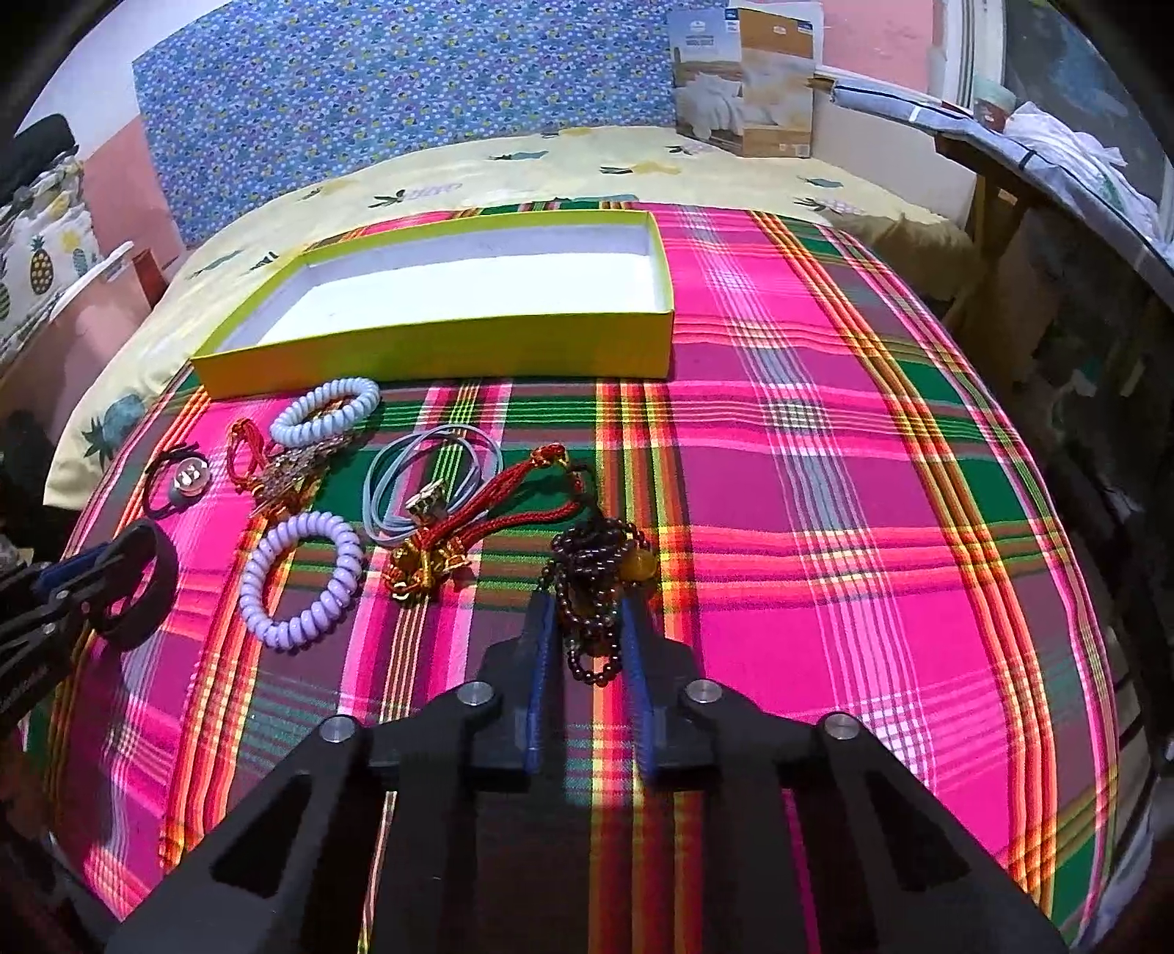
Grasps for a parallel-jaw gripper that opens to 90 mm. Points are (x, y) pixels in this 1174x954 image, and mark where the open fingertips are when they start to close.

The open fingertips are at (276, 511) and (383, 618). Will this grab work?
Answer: No

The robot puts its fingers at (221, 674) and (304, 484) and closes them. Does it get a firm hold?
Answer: No

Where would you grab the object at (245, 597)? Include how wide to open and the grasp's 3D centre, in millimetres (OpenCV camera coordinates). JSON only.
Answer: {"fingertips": [[241, 659], [364, 503]], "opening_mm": 76, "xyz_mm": [-99, 30, 134]}

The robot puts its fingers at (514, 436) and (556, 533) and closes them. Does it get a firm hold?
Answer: Yes

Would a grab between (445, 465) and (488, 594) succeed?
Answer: Yes

